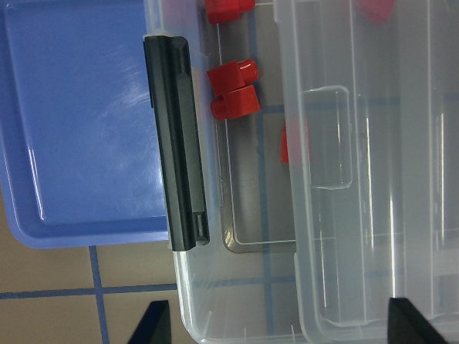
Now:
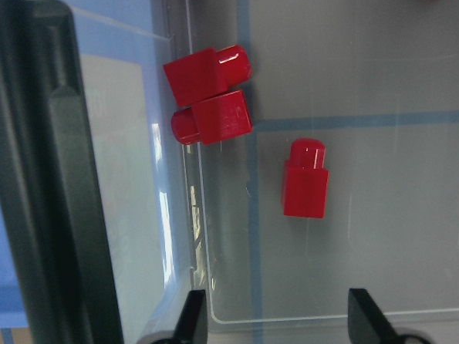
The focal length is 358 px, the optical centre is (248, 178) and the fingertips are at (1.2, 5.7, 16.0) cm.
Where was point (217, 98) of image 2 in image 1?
[239, 90]
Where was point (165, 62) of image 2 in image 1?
[207, 70]
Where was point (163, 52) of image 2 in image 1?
[205, 64]
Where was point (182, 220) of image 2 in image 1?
[216, 171]
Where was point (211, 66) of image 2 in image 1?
[235, 71]
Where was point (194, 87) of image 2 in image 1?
[225, 84]
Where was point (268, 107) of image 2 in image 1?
[269, 98]
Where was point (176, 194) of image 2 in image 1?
[212, 152]
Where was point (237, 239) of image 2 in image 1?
[251, 184]
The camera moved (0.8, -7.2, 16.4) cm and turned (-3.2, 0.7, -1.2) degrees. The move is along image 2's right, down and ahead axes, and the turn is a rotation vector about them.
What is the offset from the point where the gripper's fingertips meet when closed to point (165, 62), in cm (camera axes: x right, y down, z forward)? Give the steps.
Same point in image 1: (207, 70)
Lens distortion: small
Without the rotation = (207, 70) rotated by (3.2, -0.7, 1.2) degrees = (204, 47)
Parallax in x = 204 - 165 = 39 px
Pixels from centre = 204 - 248 = -44 px
Depth = (focal length * move right - pixels from centre * move ahead) / parallax = (358 * 0.8 - (-44) * 16.4) / 39 = (286.4 - (-721.6)) / 39 = 1008 / 39 = 25.8 cm
Right of the camera = (x - centre x) * depth / focal length = (165 - 248) * 25.8 / 358 = -6.0 cm
Down from the camera = (y - centre y) * depth / focal length = (62 - 178) * 25.8 / 358 = -8.4 cm
Offset = (right, down, depth) - fingertips = (-6.0, -8.4, 25.8) - (1.2, 5.7, 16.0) = (-7.2, -14.1, 9.8) cm
Between the fingers? no
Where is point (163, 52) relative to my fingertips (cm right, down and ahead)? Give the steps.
Same point in image 1: (205, 64)
Lens distortion: small
Without the rotation = (205, 64) rotated by (3.2, -0.7, 1.2) degrees = (202, 40)
Parallax in x = 202 - 163 = 39 px
Pixels from centre = 202 - 248 = -46 px
Depth = (focal length * move right - pixels from centre * move ahead) / parallax = (358 * 0.8 - (-46) * 16.4) / 39 = (286.4 - (-754.4)) / 39 = 1040.8 / 39 = 26.7 cm
Right of the camera = (x - centre x) * depth / focal length = (163 - 248) * 26.7 / 358 = -6.3 cm
Down from the camera = (y - centre y) * depth / focal length = (52 - 178) * 26.7 / 358 = -9.4 cm
Offset = (right, down, depth) - fingertips = (-6.3, -9.4, 26.7) - (1.2, 5.7, 16.0) = (-7.5, -15.1, 10.7) cm
Between the fingers? no
